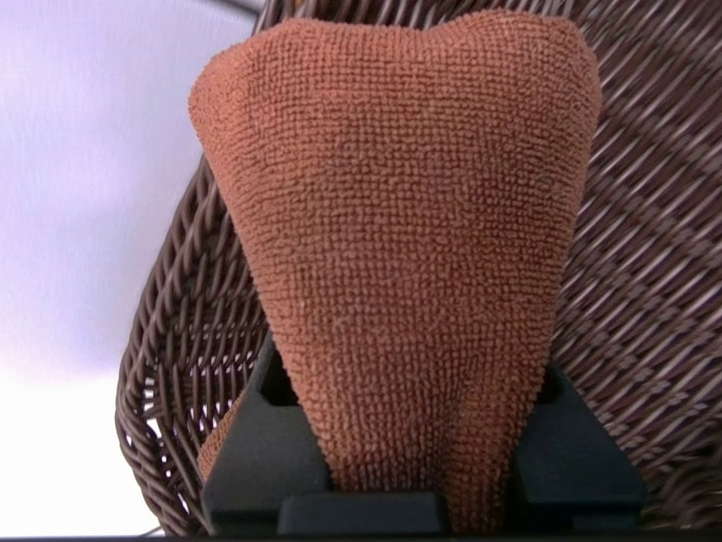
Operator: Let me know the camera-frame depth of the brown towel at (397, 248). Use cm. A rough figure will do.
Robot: Approx. 6 centimeters
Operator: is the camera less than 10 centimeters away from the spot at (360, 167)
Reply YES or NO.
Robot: YES
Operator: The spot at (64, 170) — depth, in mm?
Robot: Approx. 174 millimeters
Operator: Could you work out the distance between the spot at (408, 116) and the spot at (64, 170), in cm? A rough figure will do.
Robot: Approx. 16 centimeters
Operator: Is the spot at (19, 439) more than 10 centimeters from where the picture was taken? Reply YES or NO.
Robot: YES
